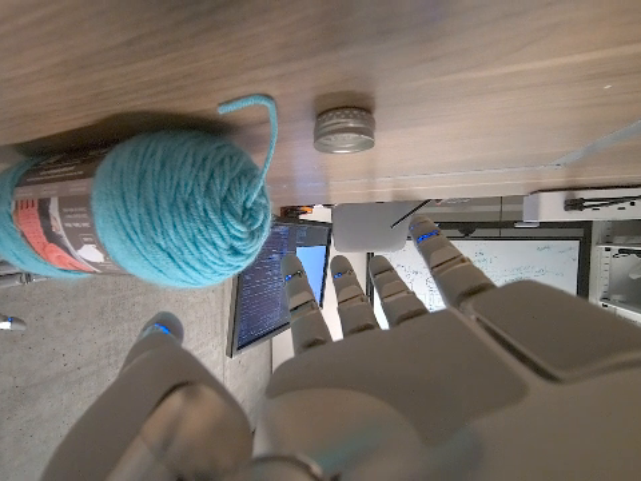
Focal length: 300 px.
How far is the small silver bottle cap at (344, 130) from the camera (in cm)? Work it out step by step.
Real size: about 3.5 cm
Opposite edges: (314, 130), (374, 130)
Apparent size = 374 - 314 = 60 px
Depth = focal length * real size / apparent size = 300 * 3.5 / 60 = 17.5 cm
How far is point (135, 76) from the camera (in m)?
0.136
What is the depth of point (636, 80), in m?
0.142
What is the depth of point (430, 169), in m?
0.331
